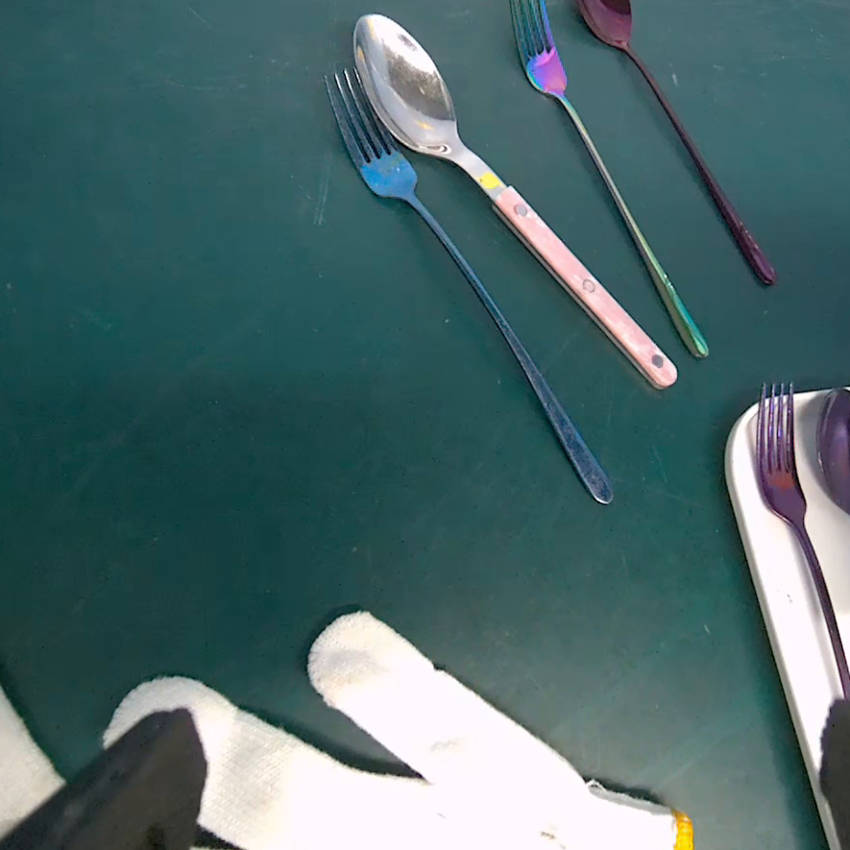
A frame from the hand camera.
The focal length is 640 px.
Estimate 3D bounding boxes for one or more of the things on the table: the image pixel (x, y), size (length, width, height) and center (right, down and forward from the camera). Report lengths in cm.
silver spoon: [404, 87]; [20.2, 2.9, 2.7]; [4.3, -9.6, 28.1] cm

